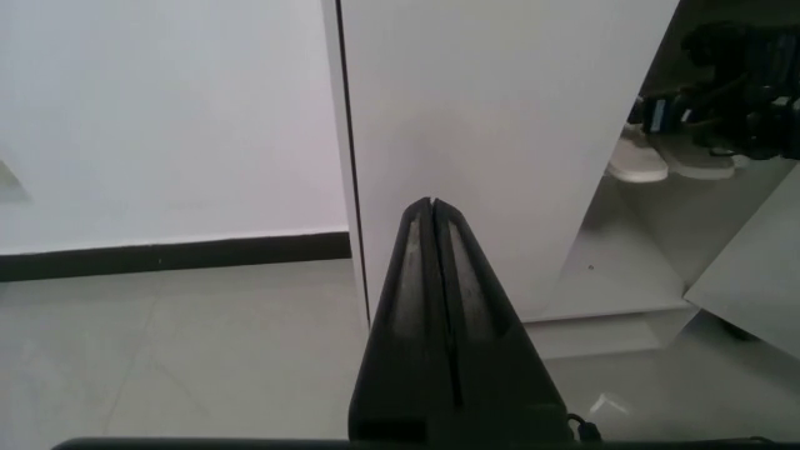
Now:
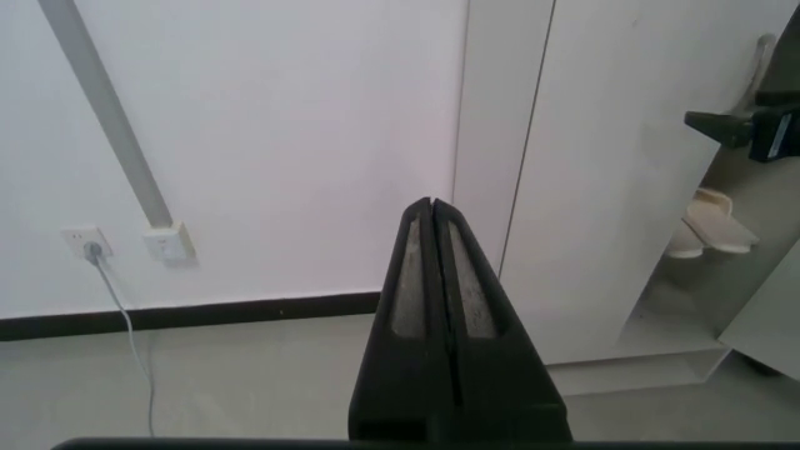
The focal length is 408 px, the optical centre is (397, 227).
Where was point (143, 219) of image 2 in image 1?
out of view
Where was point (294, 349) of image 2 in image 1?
[166, 305]
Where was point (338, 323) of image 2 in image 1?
[225, 274]
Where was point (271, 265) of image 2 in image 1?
[124, 201]
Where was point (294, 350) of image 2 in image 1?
[166, 307]
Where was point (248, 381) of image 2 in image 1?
[102, 344]
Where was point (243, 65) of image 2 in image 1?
out of view
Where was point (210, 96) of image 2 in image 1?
out of view
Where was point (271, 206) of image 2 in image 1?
[98, 119]
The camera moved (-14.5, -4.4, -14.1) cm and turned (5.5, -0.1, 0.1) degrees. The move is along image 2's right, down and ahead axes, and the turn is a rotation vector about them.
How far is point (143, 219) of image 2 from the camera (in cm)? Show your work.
Match in image 1: out of view, so can't triangulate
Estimated depth ≈ 58.1 cm
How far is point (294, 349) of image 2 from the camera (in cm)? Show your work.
Match in image 1: (166, 305)
Lens distortion: small
Corrected for the turn = (166, 305) rotated by (-5.5, 0.1, -0.1) degrees = (162, 347)
Parallax in x = 162 - 294 = -132 px
Pixels from centre = 162 - 397 = -235 px
Depth = (focal length * move right - pixels from centre * move ahead) / parallax = (408 * (-14.5) - (-235) * (-14.1)) / (-132) = (-5916 - 3313.5) / (-132) = -9229.5 / (-132) = 69.9 cm
